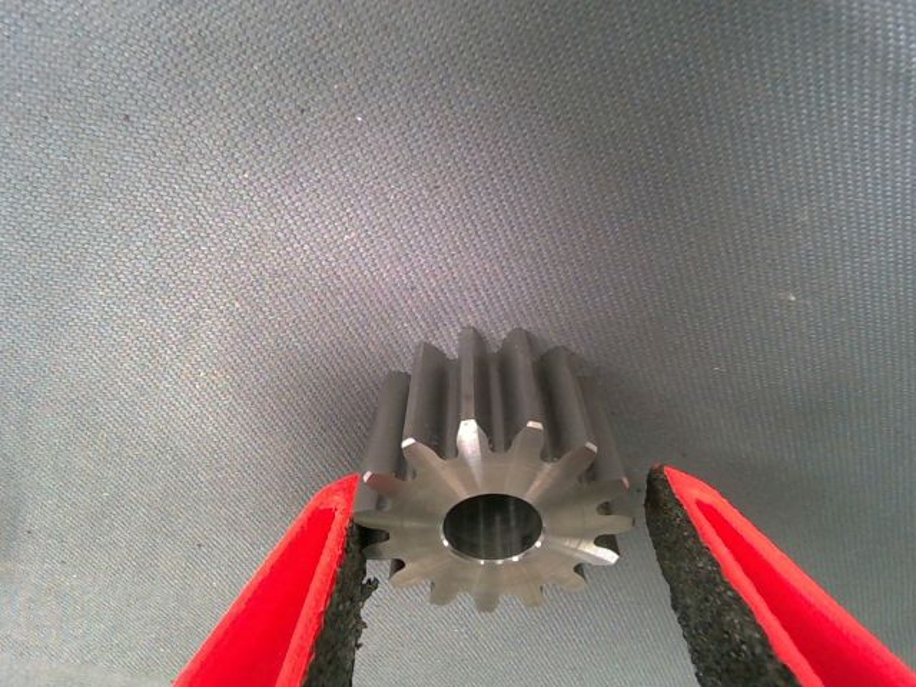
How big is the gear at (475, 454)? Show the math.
Real size ≈ 4.5 cm
Edges: (441, 352), (525, 605)
Apparent size = √((525 − 441)² + (605 − 352)²) = 267 px
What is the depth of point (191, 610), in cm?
13.7
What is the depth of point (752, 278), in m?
0.088
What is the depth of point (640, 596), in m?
0.133
